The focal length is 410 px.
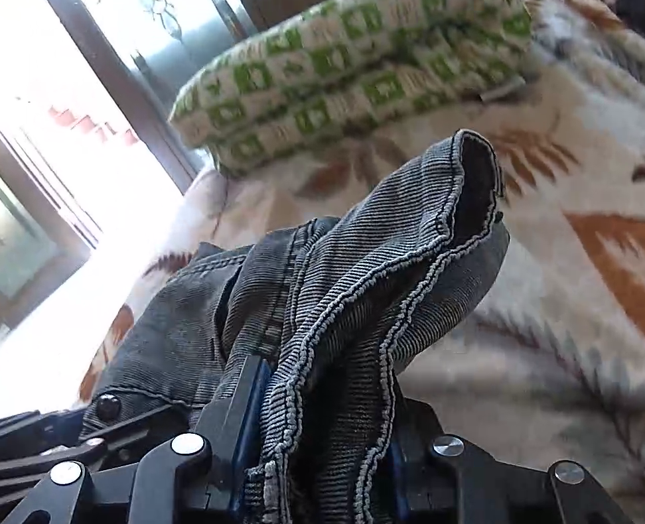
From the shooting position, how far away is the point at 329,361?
9.9 centimetres

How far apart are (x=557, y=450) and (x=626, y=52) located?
1.338ft

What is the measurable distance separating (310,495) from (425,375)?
16.5cm

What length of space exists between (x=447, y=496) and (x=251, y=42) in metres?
0.497

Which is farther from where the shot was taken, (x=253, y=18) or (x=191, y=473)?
(x=253, y=18)

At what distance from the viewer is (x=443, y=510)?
0.064 metres

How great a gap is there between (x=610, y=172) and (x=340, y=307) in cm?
30.7

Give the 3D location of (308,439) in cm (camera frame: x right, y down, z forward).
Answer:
(-0.3, 4.3, 9.4)

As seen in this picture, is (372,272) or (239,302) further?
(239,302)

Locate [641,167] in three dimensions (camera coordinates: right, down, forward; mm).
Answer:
(271, -79, 261)

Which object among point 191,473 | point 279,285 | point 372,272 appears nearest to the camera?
point 191,473

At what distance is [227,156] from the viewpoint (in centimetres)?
52.3

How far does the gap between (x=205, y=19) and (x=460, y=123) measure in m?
1.016

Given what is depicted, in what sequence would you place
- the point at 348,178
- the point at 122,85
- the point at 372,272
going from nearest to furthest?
1. the point at 372,272
2. the point at 348,178
3. the point at 122,85

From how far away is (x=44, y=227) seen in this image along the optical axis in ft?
5.785

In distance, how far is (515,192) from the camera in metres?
0.310

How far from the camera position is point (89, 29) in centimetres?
108.7

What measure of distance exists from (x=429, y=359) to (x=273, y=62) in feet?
1.175

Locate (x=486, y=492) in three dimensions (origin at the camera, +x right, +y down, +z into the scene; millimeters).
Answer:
(30, 42, 62)

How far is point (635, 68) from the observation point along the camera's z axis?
299 millimetres

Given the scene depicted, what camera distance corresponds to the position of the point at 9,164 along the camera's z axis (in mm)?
1532

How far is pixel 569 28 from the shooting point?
1.280 feet
